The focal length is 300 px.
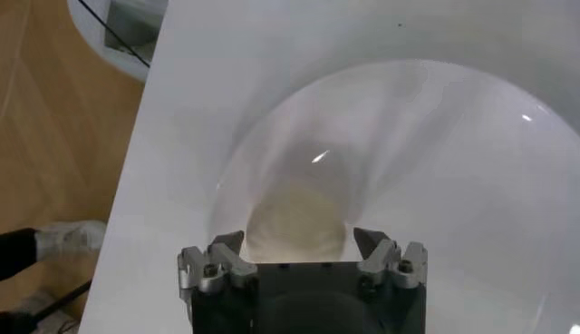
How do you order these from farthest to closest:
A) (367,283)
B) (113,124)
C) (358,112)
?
(113,124) → (358,112) → (367,283)

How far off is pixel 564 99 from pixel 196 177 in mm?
310

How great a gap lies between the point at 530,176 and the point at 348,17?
0.19 meters

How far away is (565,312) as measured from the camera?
0.23 meters

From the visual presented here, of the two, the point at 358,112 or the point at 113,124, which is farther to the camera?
the point at 113,124

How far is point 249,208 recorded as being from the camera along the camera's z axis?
0.808ft

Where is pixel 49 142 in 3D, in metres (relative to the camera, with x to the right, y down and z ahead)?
(-0.898, -0.109, 1.092)

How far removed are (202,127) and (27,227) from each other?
129.1cm

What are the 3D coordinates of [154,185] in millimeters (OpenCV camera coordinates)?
(-126, 12, 272)

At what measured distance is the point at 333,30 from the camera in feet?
0.82

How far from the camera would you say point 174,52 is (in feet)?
0.87

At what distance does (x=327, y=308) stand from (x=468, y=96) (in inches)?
7.45

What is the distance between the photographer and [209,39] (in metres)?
0.26

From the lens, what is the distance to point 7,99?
110.2 centimetres

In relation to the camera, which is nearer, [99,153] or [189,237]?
[189,237]

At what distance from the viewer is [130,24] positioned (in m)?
0.85

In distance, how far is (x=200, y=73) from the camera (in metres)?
0.26

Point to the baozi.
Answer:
(296,213)
